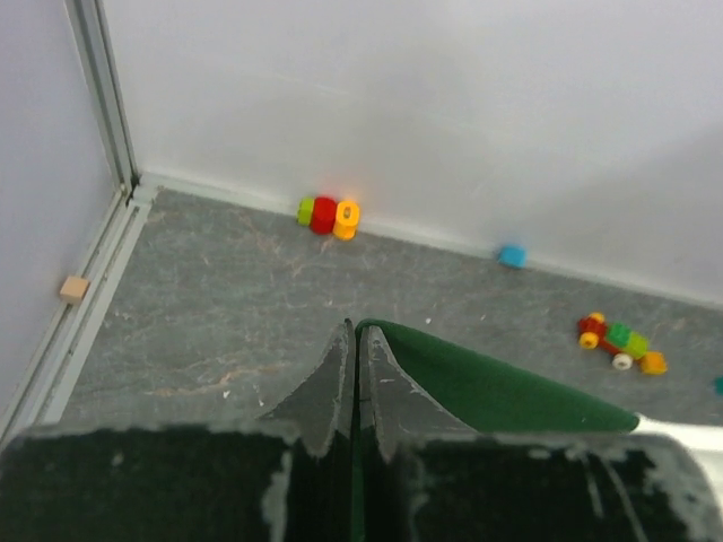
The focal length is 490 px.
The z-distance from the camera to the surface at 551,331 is 32 inches.
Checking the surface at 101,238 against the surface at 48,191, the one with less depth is the surface at 48,191.
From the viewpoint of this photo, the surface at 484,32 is 23 inches away.
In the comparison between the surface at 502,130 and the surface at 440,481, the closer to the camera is the surface at 440,481.
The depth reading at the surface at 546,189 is 30 inches.
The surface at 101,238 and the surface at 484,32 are 25 inches apart.
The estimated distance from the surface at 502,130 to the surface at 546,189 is 6 inches.
